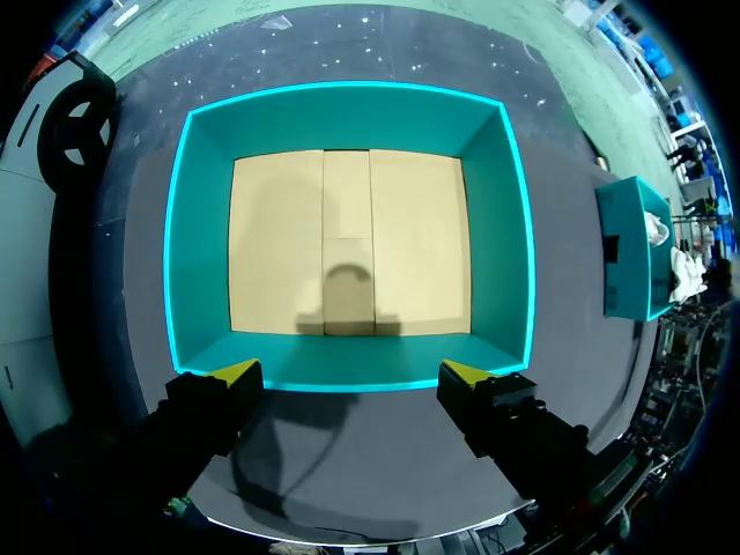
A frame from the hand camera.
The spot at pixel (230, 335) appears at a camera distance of 302mm.
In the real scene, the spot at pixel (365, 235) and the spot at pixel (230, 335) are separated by 236mm, point to point.
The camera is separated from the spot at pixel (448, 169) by 330mm.
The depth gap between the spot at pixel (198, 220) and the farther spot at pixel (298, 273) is 84mm.
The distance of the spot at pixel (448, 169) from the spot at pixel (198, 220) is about 352mm.
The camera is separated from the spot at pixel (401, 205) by 329mm.
